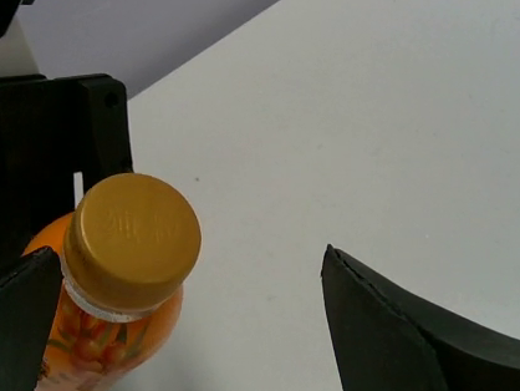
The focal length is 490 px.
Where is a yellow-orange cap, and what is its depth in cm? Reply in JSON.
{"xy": [132, 238], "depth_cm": 14.0}
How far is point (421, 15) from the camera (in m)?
0.62
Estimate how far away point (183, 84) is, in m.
0.75
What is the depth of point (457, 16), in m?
0.59
